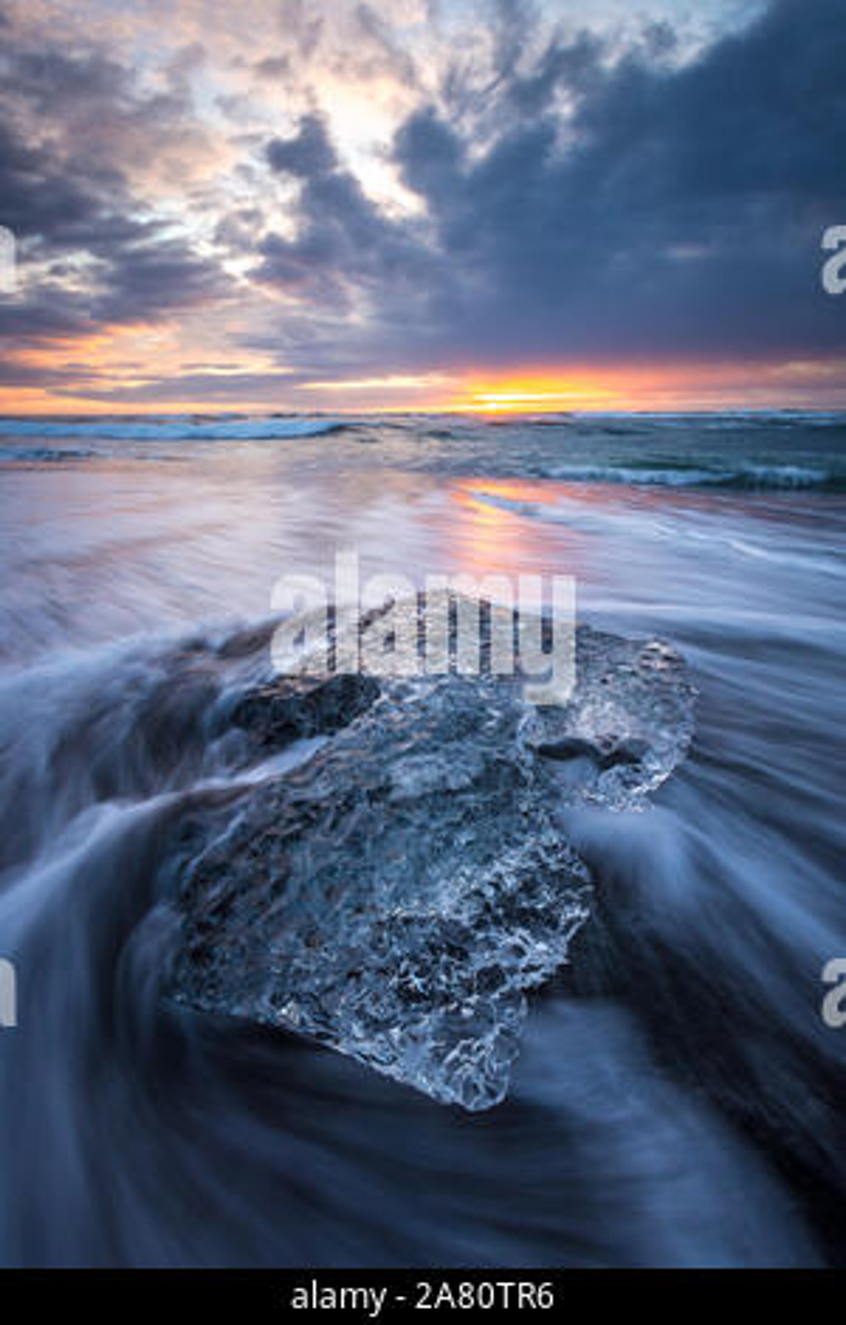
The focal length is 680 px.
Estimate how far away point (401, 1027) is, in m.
0.800
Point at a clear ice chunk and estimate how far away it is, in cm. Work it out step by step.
Position in the image: (418, 858)
Opposite edges: (204, 1010), (672, 655)
Size in pixels = √((672 − 204)² + (1010 − 655)²) = 587 px
True size ≈ 80.0 cm
Distance = focal length × true size ÷ size in pixels = 680 × 80.0 ÷ 587 = 92.7 cm
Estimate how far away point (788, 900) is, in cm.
103.6
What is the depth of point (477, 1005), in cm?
82.3
